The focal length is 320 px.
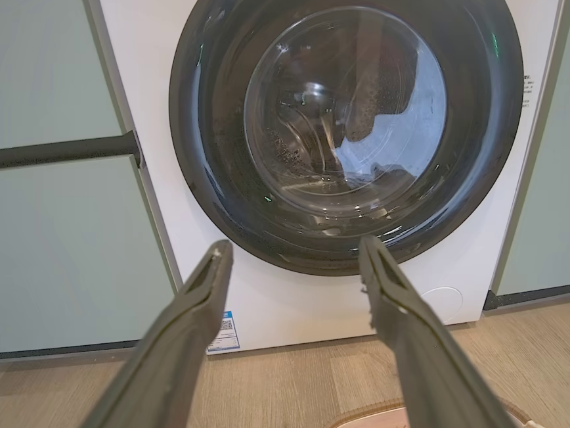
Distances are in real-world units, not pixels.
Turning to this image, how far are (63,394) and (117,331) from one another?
0.190m

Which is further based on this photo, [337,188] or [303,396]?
[303,396]

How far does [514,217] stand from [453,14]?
39.3 centimetres

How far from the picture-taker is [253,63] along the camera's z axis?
42.2cm

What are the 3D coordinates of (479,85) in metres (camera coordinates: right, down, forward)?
(0.271, -0.179, 0.426)

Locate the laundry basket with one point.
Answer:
(358, 416)

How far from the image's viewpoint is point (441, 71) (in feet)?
1.422

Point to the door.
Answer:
(345, 125)

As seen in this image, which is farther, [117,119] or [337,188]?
[337,188]

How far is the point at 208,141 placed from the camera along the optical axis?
0.452m

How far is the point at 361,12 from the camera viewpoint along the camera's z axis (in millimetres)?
405

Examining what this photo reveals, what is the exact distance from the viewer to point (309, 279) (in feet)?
1.954

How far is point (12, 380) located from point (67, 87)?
686 mm

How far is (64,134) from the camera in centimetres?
46.4

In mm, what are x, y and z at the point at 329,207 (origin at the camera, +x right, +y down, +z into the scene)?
(74, -11, 533)

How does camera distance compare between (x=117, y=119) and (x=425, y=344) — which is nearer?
(x=425, y=344)

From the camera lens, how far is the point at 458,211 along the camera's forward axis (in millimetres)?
503

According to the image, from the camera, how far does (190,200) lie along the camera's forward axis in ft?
1.674

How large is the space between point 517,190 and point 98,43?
69.2 centimetres
